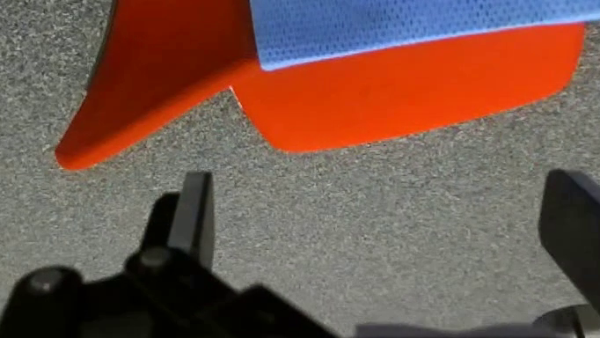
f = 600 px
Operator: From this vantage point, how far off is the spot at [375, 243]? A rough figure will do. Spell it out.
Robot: two hundred twelve centimetres
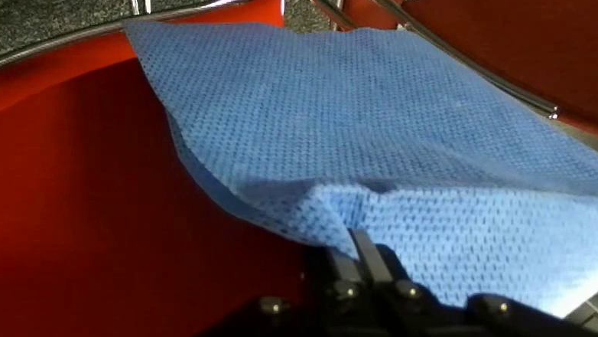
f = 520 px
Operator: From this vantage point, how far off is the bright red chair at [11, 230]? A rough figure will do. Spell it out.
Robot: twenty-four centimetres
